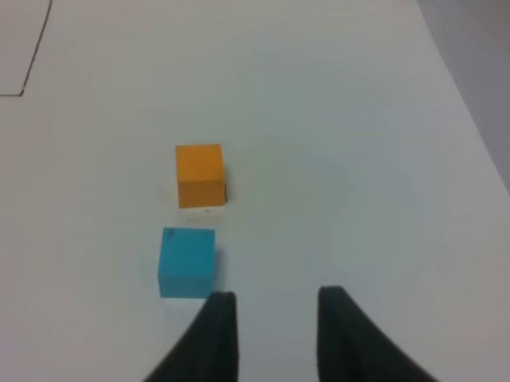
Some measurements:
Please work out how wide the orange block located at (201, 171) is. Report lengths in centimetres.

3.9 cm

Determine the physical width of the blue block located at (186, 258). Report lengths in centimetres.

4.0 cm

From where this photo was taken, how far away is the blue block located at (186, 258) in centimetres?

35.9 cm

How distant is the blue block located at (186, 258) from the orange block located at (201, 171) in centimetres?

8.3 cm

